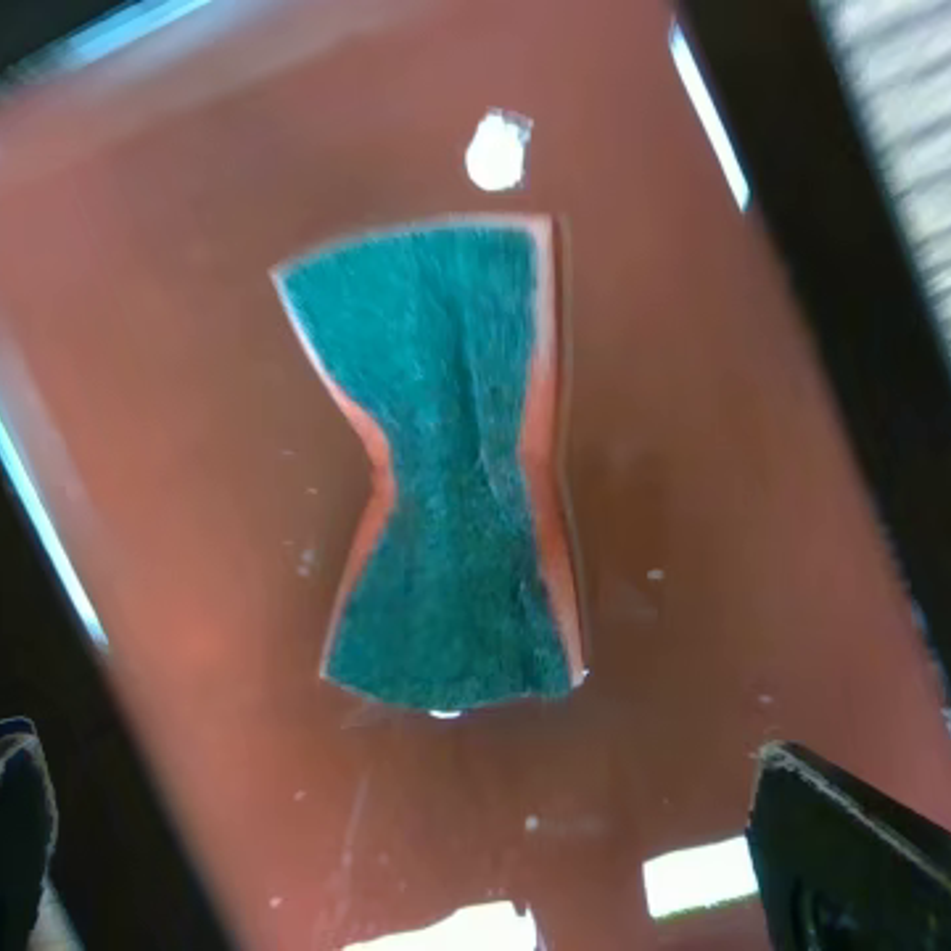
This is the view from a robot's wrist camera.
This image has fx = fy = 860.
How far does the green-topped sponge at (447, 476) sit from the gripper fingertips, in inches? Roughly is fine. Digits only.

3

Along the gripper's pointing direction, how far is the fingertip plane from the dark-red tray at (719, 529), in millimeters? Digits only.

88

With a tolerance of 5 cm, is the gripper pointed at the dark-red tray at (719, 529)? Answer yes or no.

no

